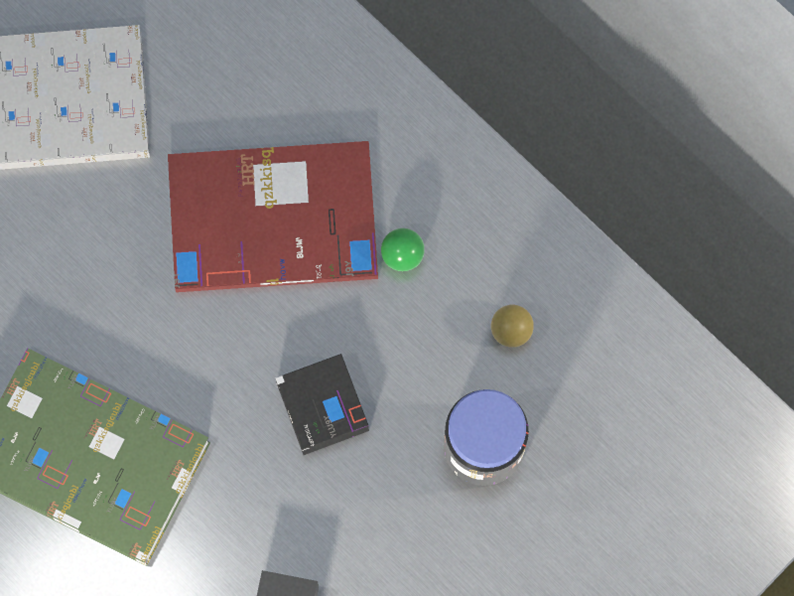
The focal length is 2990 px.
### depth from camera for the jar at (485, 437)
Tell me briefly.
Close to 2.87 m.

### From the camera, how far is the surface at (38, 123)? Tell me briefly.
Looks like 3.03 m.

### What's the distance to the box at (322, 404) from the camera position? Tell me briefly.
Roughly 2.96 m.

### how about the surface at (364, 176), is it farther than 5.4 m from the camera
No

### What distance is the surface at (284, 280) from the camera at? Tell me briefly.
I'd say 3.00 m.

### Please report the distance between the lens and the ball at (512, 326). Tell me briefly.
Roughly 2.97 m.

### How much distance separates the camera from the surface at (343, 185)? Tell me briefly.
Approximately 3.02 m.

